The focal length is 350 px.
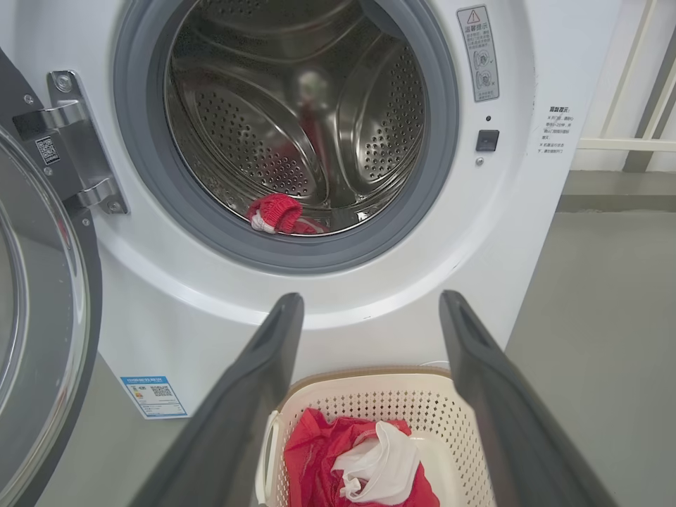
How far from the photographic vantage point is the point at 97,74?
336mm

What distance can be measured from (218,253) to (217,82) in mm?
416

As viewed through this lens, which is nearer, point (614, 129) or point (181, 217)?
point (181, 217)

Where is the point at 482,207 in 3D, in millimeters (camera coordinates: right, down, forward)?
(176, -55, 402)

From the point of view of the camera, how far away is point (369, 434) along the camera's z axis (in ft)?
1.641

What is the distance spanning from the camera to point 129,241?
0.427 meters

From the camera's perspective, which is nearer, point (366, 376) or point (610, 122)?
point (366, 376)

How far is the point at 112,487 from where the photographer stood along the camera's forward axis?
53.0 cm

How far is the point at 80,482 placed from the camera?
539 mm

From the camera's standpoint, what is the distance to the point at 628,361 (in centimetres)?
66.1

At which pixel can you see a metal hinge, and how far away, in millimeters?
(71, 141), 339 millimeters

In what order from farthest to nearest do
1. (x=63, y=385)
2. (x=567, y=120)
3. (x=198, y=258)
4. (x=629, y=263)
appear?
(x=629, y=263), (x=198, y=258), (x=567, y=120), (x=63, y=385)

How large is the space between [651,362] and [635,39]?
1.143 meters

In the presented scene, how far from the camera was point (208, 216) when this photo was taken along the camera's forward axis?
42.6 cm

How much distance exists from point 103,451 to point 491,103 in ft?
2.532

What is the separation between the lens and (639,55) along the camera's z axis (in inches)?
44.42

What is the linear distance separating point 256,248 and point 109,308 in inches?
8.07

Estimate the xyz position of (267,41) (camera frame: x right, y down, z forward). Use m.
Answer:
(-0.123, -0.374, 0.630)
